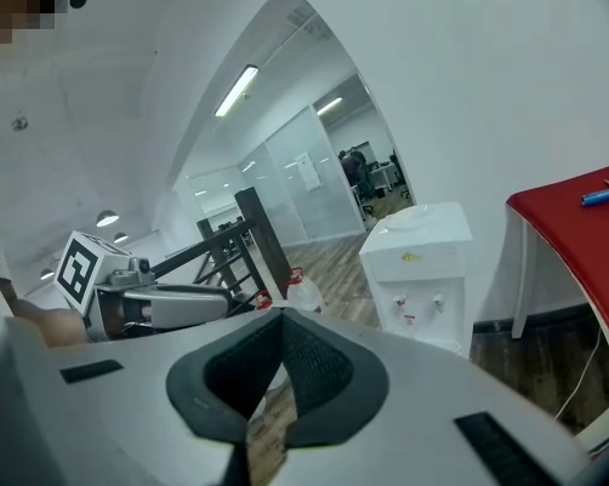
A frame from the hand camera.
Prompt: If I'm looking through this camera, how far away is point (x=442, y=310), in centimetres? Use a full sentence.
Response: The distance from the camera to point (x=442, y=310) is 44.0 cm.

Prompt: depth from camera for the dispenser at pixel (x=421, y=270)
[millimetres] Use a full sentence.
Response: The depth of the dispenser at pixel (x=421, y=270) is 439 mm.

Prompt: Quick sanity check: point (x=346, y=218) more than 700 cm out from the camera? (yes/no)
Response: No

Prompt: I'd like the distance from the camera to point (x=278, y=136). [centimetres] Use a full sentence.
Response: Seen from the camera, point (x=278, y=136) lies at a depth of 309.1 cm.

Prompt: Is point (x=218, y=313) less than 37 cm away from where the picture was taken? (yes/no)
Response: Yes

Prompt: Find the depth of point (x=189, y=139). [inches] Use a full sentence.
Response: Looking through the camera, point (x=189, y=139) is about 64.9 in away.

